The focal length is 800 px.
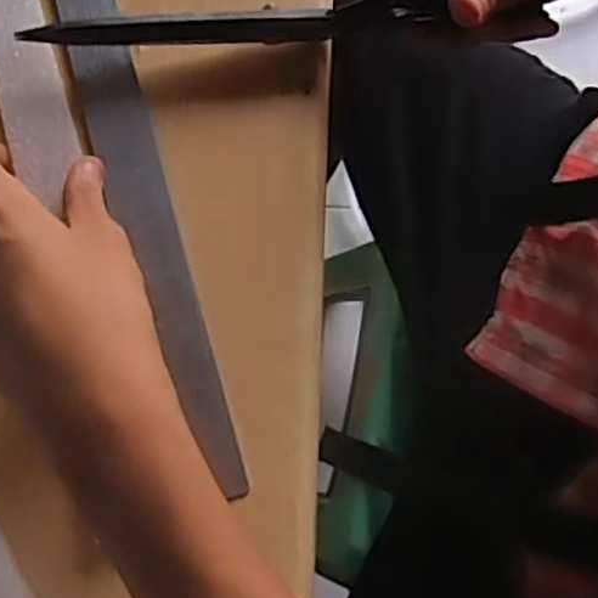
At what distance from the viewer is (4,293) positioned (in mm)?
278

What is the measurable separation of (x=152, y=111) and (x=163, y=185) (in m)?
0.037

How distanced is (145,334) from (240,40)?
162 millimetres

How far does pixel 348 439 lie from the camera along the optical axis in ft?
1.978

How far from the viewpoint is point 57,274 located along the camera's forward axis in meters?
0.282

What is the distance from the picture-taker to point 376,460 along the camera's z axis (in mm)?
574

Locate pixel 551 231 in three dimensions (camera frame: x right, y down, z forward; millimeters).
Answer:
(143, -40, 469)

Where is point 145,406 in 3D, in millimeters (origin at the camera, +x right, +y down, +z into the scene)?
(-52, 35, 274)

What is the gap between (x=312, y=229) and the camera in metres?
0.377

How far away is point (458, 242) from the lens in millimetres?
546

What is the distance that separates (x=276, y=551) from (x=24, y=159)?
20.2 centimetres

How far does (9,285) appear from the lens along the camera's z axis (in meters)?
0.277

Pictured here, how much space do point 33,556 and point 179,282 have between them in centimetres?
12.7

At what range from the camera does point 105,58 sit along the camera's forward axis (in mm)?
368

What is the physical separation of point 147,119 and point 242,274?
0.086m

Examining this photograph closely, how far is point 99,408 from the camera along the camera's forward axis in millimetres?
270

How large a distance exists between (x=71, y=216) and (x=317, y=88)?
13.7 centimetres

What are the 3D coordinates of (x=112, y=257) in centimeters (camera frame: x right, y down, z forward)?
(-7.0, -1.6, 29.9)
